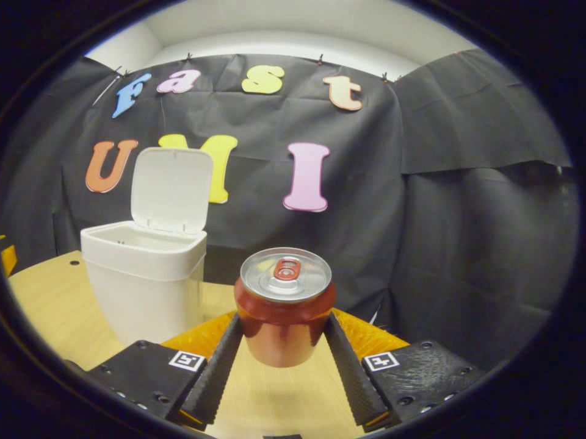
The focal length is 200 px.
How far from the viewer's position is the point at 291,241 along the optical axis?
73.5 centimetres

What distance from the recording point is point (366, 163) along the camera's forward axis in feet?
2.452

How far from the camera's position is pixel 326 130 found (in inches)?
28.68

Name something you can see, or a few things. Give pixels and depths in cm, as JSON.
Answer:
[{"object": "bin", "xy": [143, 278], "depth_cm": 19.5}, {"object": "red pop can", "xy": [285, 308], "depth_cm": 9.3}]

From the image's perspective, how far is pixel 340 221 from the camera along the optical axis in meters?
0.753

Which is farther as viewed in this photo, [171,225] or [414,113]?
[414,113]

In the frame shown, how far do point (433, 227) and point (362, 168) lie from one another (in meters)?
0.389

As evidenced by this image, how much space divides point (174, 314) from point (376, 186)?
2.637ft

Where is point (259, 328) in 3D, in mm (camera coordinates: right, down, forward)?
(-20, 73, 98)

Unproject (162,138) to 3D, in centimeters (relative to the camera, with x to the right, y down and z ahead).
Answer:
(-56.5, -40.9, 64.5)

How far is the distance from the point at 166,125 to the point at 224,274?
2.611ft

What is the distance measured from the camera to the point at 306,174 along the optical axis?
719 millimetres

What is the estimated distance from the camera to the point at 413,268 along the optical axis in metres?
0.624

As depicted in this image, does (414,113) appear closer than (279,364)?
No

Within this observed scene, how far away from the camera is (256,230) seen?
2.346 ft

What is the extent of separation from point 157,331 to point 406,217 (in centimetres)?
87.7

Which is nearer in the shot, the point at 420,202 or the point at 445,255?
the point at 445,255

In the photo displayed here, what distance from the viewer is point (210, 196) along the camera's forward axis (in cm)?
69.4
